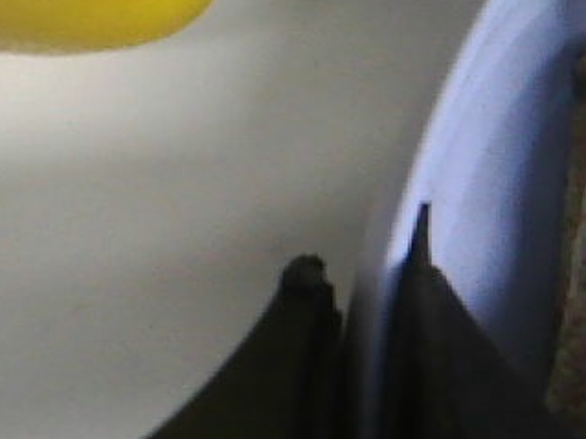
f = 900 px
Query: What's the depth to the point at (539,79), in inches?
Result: 6.8 inches
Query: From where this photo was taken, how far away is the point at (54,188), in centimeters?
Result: 18.3 centimeters
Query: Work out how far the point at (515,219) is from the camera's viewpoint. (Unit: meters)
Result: 0.170 meters
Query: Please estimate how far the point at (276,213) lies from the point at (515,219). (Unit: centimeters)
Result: 6.1 centimeters
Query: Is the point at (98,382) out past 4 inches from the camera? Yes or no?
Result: yes
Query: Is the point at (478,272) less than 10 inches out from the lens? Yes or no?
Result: yes
